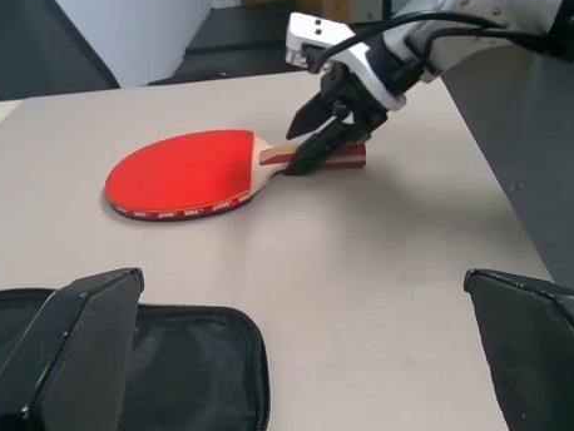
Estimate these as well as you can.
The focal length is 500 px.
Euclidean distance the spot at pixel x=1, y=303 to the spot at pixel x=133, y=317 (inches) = 12.4
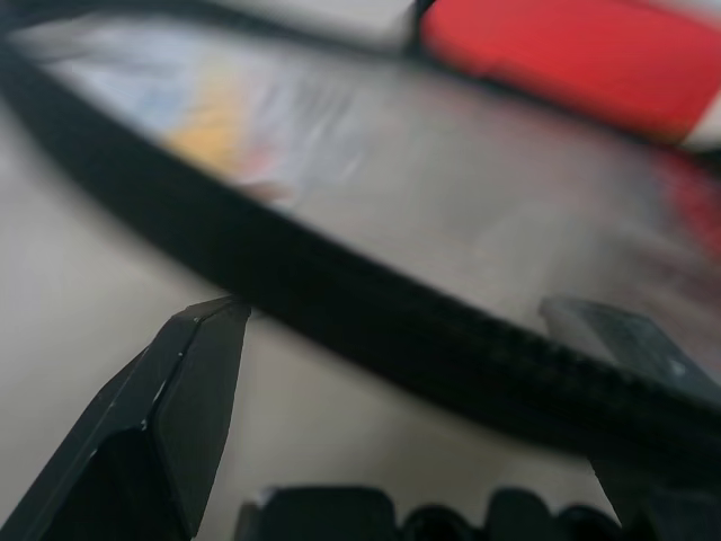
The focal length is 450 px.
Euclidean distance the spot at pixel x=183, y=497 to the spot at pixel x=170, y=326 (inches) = 1.0
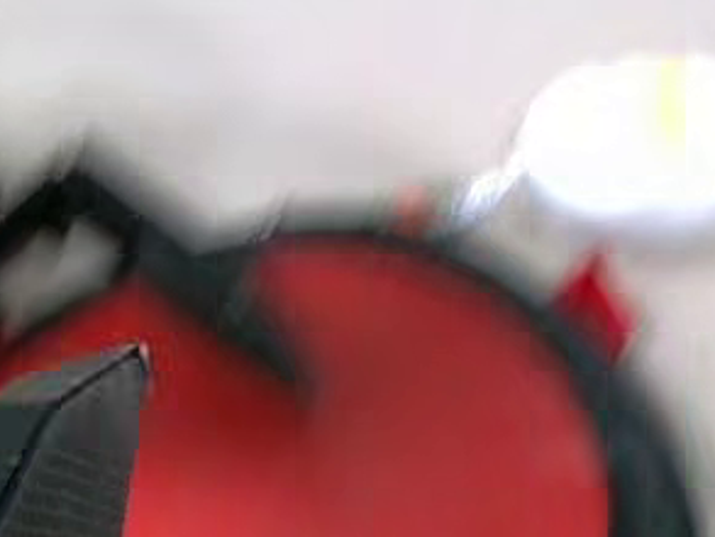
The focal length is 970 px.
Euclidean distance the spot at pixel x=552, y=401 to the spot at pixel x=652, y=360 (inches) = 1.2
